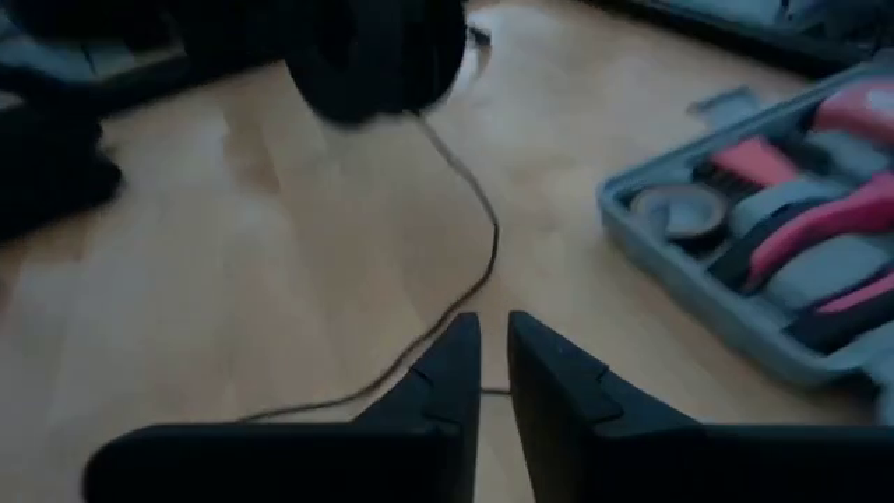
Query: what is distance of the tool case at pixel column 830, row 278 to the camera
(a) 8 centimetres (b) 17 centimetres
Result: b
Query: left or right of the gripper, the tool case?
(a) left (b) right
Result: b
